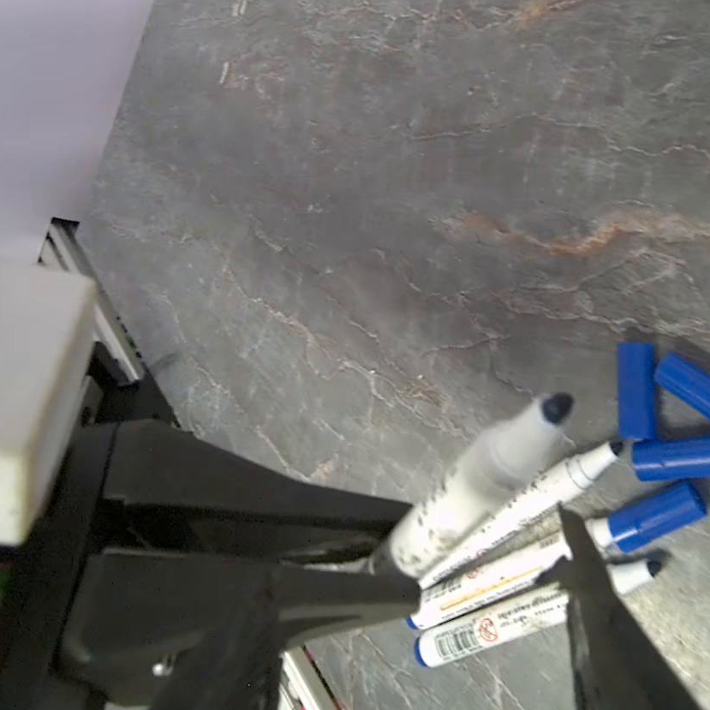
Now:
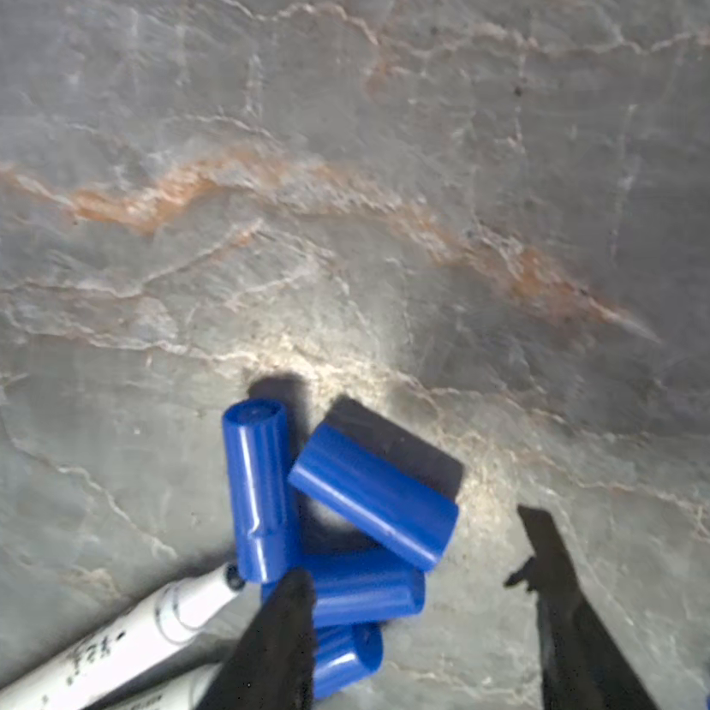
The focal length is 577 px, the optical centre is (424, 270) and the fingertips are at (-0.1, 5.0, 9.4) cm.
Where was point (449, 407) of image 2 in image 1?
out of view
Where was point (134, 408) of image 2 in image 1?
[564, 353]
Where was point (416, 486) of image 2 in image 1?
out of view
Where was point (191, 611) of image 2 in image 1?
[589, 468]
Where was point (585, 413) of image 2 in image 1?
out of view
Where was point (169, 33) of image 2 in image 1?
[607, 167]
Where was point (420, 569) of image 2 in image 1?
out of view
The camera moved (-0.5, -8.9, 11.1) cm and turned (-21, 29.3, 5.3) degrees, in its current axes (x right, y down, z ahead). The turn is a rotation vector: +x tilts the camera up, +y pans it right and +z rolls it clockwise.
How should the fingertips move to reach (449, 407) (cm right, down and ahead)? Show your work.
Same point in image 1: out of view, so can't triangulate
Estimated depth ≈ 12.0 cm
Right of the camera ≈ 0.5 cm
Down from the camera ≈ 2.7 cm
Offset = (right, down, depth) - fingertips = (0.5, 2.7, 12.0) - (-0.1, 5.0, 9.4) = (0.6, -2.3, 2.6) cm
Would closing now pinch that exact spot? no
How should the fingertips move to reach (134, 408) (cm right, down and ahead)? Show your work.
Same point in image 1: (564, 353)
Lens distortion: small
With the camera's turn undone = (564, 353) rotated by (21, -29.3, -5.3) degrees = (256, 135)
Parallax in y = 135 - 408 = -273 px
Pixels from centre = 135 - 270 = -135 px
Depth = (focal length · move down - pixels from centre · move ahead) / parallax = (577 · (-8.9) - (-135) · 11.1) / (-273) = (-5135.3 - (-1498.5)) / (-273) = -3636.8 / (-273) = 13.3 cm
Right of the camera ≈ -6.7 cm
Down from the camera ≈ 3.0 cm
Offset = (right, down, depth) - fingertips = (-6.7, 3.0, 13.3) - (-0.1, 5.0, 9.4) = (-6.6, -2.0, 3.9) cm
Would closing now pinch that exact spot? no
